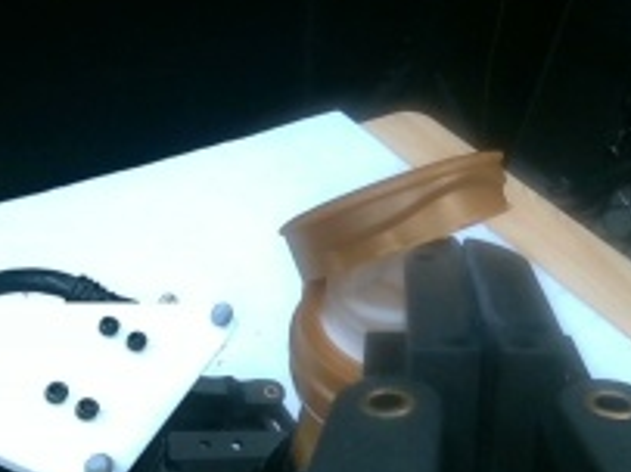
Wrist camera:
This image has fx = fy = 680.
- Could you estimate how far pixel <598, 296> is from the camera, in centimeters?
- Roughly 48.7 cm.
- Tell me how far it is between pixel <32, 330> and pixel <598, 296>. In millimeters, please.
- The distance is about 436 mm.
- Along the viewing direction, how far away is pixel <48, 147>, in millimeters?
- The depth is 1077 mm.
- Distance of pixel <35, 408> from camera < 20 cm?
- Yep
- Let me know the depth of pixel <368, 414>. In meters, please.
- About 0.070 m from the camera.
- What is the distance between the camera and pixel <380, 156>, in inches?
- It's roughly 23.0 in from the lens.
